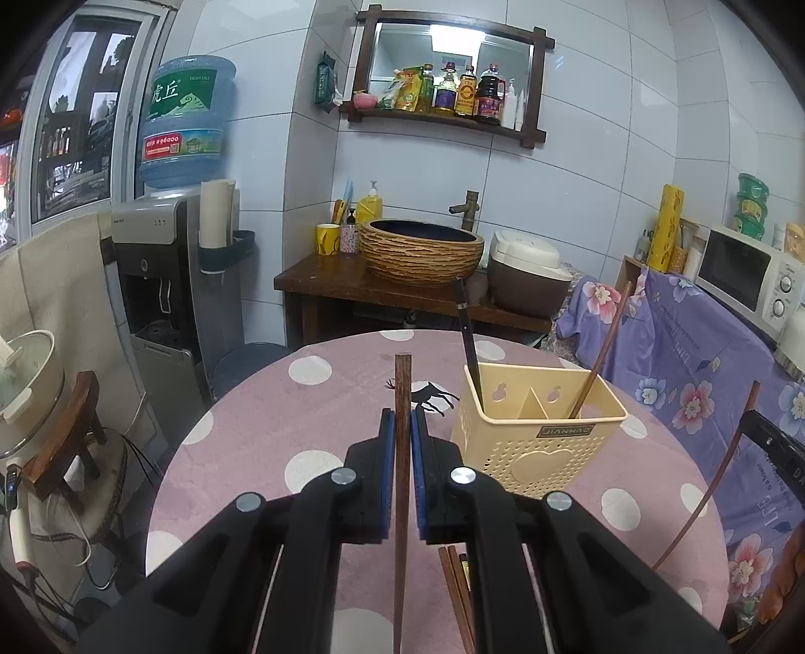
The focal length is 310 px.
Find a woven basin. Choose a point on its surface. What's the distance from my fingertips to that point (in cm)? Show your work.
Where the fingertips would meet: at (402, 418), depth ≈ 13.1 cm
Woven basin: at (419, 252), depth ≈ 77.9 cm
Forward = object depth − fingertip depth = 77.9 − 13.1 = 64.8 cm
Right of the fingertips ≈ 4.3 cm
Down from the fingertips ≈ -25.7 cm
Distance = √(forward² + right² + down²) = √(64.8² + 4.3² + (-25.7)²) = 69.8 cm
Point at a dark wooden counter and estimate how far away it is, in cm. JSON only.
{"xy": [327, 281], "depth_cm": 83.1}
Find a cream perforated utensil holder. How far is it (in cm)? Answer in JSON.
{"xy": [528, 447], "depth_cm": 21.2}
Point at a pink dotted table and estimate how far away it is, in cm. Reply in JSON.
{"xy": [282, 413], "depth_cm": 37.9}
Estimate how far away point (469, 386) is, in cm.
22.7
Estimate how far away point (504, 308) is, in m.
0.81
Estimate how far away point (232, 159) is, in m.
0.72
